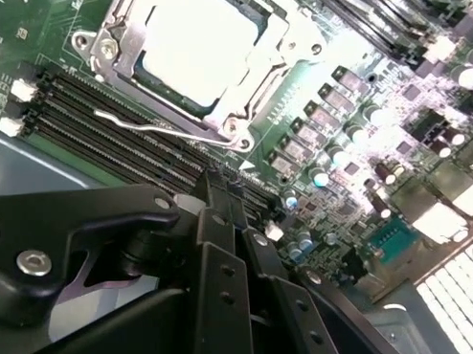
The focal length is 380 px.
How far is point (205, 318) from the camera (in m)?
0.073
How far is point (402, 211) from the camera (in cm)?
20.3
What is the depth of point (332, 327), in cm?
10.3
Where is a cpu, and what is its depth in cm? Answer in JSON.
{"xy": [193, 43], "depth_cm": 16.8}
